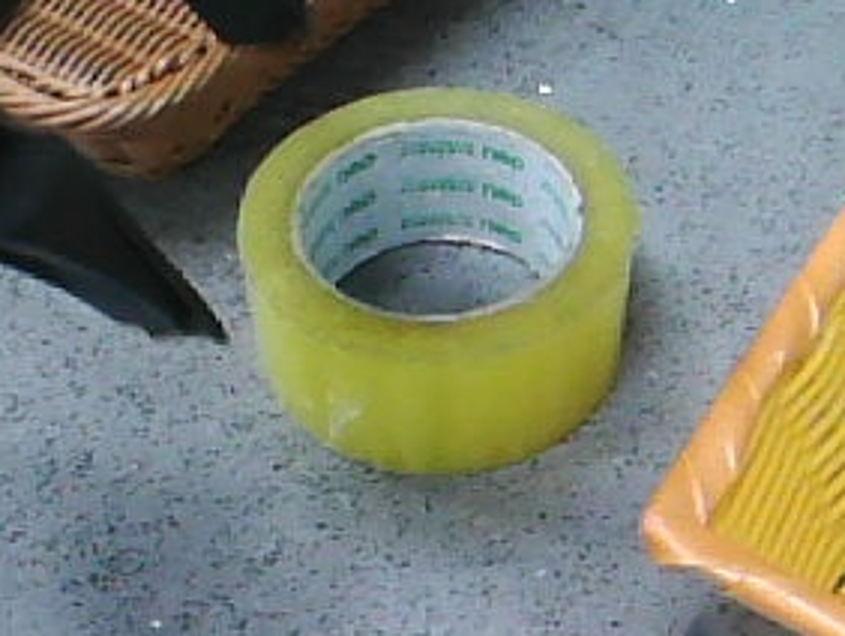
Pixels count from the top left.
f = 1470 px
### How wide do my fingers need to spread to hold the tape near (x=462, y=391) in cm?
10.2 cm

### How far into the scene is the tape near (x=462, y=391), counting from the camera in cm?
38.5 cm

